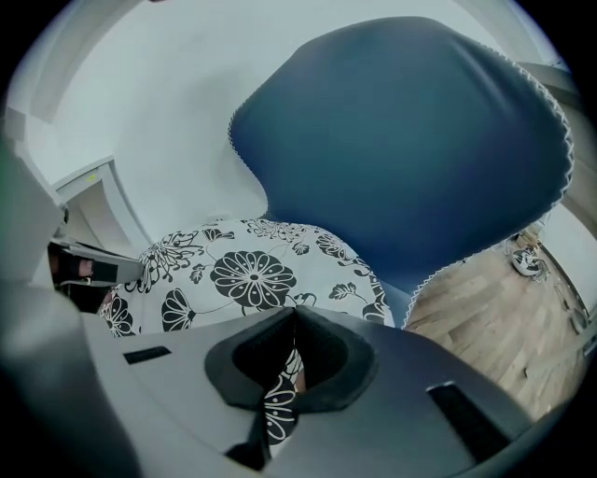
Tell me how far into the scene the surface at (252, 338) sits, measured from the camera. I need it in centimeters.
6.2 cm

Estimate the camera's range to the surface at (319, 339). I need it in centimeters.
7.5 cm

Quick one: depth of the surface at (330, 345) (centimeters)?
6.6 cm

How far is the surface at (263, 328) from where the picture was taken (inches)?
2.8 in

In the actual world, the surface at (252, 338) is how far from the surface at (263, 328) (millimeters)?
11 mm

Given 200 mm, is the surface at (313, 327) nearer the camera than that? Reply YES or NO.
YES

